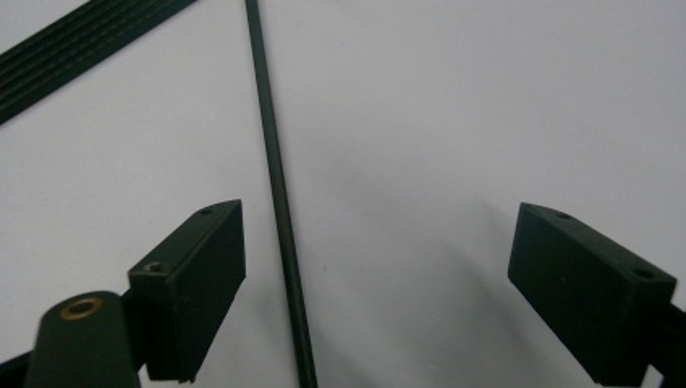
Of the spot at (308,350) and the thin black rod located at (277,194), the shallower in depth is the spot at (308,350).
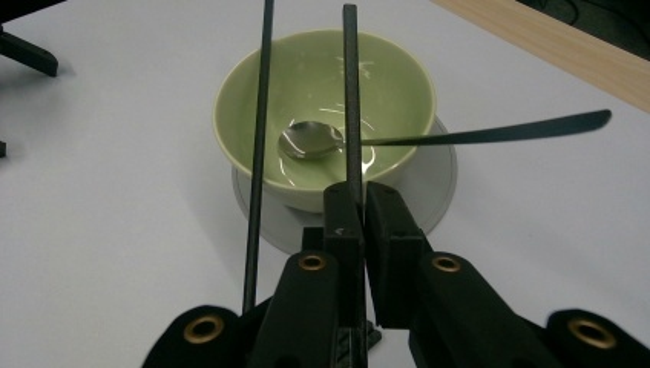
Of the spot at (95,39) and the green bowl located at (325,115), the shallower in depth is the green bowl located at (325,115).
